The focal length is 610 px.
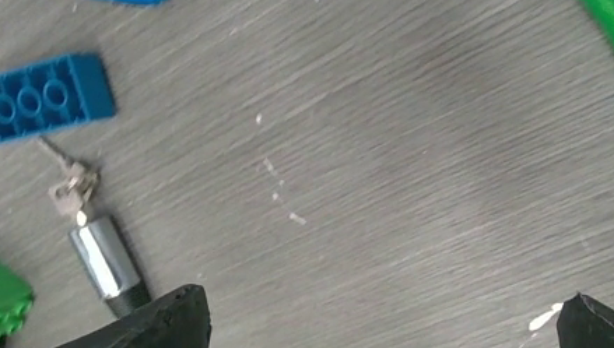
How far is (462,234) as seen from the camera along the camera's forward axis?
271 millimetres

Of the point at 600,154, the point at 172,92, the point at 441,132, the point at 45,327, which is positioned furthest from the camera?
the point at 45,327

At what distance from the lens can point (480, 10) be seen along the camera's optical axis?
251mm

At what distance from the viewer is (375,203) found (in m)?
0.284

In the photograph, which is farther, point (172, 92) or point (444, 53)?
point (172, 92)

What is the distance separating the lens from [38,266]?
1.198ft

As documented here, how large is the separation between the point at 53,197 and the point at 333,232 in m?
0.151

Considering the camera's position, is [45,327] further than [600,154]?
Yes

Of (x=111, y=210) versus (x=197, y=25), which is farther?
(x=111, y=210)

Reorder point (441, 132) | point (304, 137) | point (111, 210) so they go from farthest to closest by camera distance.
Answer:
point (111, 210) → point (304, 137) → point (441, 132)

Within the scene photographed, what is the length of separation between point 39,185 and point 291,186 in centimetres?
14.7

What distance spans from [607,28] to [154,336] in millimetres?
203

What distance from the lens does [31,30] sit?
333mm

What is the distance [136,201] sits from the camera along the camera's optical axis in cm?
33.1

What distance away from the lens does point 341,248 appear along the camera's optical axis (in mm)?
294

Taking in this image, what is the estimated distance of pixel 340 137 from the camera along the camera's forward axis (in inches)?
11.18

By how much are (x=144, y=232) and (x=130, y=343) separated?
0.764ft

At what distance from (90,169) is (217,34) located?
0.343ft

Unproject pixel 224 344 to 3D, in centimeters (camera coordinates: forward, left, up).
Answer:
(33.1, 4.4, -9.3)

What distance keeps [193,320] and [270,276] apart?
17.4cm

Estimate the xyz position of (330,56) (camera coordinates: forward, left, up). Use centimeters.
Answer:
(27.8, -1.2, 5.2)

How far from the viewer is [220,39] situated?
0.972ft

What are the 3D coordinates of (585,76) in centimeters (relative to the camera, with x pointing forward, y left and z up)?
(24.0, -11.5, 4.1)
